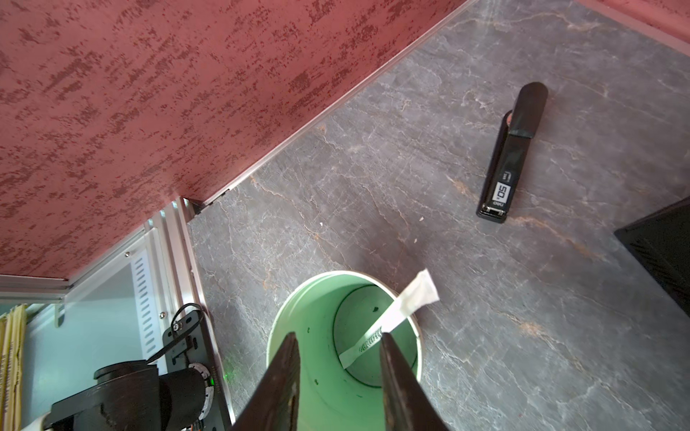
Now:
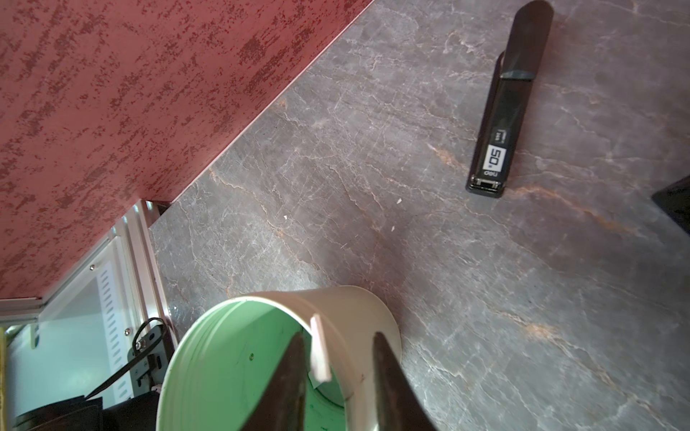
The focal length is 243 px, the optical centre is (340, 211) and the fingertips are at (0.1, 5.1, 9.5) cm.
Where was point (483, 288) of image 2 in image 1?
[488, 293]
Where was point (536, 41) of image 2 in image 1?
[536, 111]
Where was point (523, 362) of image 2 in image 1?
[517, 352]
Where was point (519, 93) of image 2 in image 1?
[522, 146]
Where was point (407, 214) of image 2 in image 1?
[428, 230]
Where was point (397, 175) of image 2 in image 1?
[420, 198]
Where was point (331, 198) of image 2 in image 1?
[363, 211]
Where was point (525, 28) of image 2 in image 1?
[528, 100]
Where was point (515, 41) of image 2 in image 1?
[520, 108]
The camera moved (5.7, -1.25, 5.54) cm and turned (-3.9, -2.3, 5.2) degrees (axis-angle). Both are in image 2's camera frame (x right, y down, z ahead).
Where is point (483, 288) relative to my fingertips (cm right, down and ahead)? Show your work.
Match in image 1: (488, 293)
Lens distortion: small, but non-square pixels can throw off triangulation
Depth ≈ 21.8 cm
Right of the camera ≈ 12.9 cm
Down from the camera ≈ 6.5 cm
From the fingertips = (right, down, depth) - fingertips = (12.9, 6.5, 21.8) - (0.1, 5.1, 9.5) = (12.8, 1.4, 12.3) cm
Is that point where the fingertips would close? no
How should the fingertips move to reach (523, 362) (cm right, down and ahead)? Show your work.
Match in image 1: (517, 352)
Lens distortion: small
Without the rotation = (517, 352) rotated by (3.9, 2.3, -5.2) degrees = (537, 318)
Shift in y = 318 - 362 = -44 px
Pixels from centre = 318 - 211 = 107 px
Depth = (focal length · move down - pixels from centre · move ahead) / shift = (243 · (-1.25) - 107 · 5.54) / (-44) = (-303.75 - 592.78) / (-44) = -896.53 / (-44) = 20.4 cm
Right of the camera ≈ 15.4 cm
Down from the camera ≈ 11.9 cm
From the fingertips = (right, down, depth) - fingertips = (15.4, 11.9, 20.4) - (0.1, 5.1, 9.5) = (15.3, 6.8, 10.9) cm
Is that point where the fingertips would close? no
